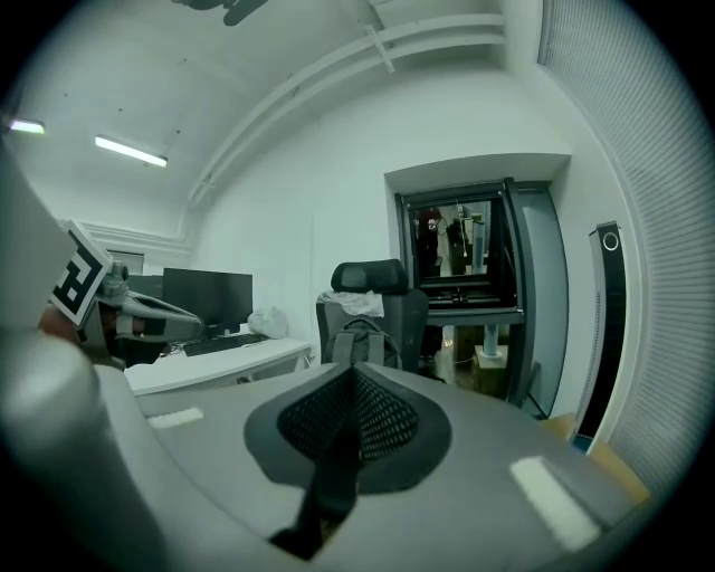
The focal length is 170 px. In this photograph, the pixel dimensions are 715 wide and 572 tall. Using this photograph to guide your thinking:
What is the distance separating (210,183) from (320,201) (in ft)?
9.360

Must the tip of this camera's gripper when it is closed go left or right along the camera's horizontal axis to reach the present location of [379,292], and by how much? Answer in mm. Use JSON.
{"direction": "right", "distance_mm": 133}

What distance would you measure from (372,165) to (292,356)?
1446 mm

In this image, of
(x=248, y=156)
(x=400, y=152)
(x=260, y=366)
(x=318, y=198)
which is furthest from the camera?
(x=248, y=156)

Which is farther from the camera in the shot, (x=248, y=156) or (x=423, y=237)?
(x=248, y=156)

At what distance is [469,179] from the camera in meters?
0.994

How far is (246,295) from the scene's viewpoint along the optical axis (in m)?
1.297

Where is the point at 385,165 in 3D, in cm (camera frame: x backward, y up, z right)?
(-105.6, 82.6, 21.8)

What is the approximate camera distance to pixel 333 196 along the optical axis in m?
1.250

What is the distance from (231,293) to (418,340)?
137.3 cm

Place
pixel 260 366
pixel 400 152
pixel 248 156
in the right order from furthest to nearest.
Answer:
pixel 248 156 → pixel 400 152 → pixel 260 366

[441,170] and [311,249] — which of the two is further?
[311,249]

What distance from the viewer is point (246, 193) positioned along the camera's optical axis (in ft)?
6.610

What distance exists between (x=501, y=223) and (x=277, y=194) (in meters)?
2.120

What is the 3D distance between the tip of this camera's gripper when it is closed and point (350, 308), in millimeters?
734

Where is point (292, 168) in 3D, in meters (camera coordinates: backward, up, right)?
(-1.551, 1.220, -0.674)

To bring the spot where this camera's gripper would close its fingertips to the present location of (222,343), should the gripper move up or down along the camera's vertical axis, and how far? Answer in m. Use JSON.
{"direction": "down", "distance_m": 0.366}

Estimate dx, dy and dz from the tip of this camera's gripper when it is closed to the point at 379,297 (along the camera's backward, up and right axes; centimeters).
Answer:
(-76.8, -2.9, 13.2)

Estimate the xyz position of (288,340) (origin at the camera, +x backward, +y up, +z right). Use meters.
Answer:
(-1.262, -0.464, -0.530)

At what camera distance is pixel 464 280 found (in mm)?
1423

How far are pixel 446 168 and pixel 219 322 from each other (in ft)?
6.484

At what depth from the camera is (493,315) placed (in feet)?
3.143

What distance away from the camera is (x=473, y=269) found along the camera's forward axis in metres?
1.381

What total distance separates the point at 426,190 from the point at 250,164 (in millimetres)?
2623

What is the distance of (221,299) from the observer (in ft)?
3.627

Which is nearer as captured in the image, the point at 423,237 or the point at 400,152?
the point at 400,152

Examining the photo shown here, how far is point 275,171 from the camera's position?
1703mm
